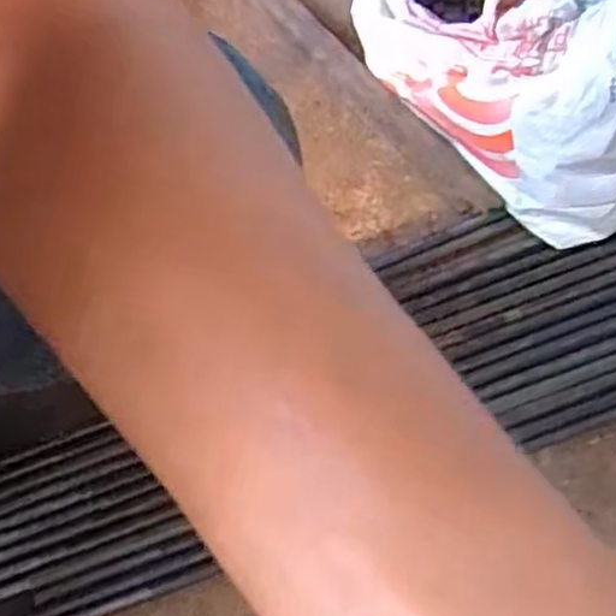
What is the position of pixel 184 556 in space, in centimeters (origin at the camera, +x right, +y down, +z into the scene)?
(-9.1, 18.5, 60.1)

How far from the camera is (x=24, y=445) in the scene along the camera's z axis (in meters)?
0.632

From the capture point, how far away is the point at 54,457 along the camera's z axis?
627mm

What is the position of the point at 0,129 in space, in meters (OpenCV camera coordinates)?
(-0.072, -0.042, 0.191)

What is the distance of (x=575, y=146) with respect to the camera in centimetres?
55.1

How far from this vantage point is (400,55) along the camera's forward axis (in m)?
0.708

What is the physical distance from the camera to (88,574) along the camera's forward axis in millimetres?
600

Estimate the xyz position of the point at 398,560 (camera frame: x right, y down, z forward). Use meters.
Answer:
(0.015, 0.041, 0.130)

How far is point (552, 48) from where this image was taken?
57.0cm

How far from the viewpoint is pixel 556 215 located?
638 millimetres

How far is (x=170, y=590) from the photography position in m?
0.597

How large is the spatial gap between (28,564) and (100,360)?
0.497 m

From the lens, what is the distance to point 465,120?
0.626 m

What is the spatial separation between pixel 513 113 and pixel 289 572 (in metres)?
0.496
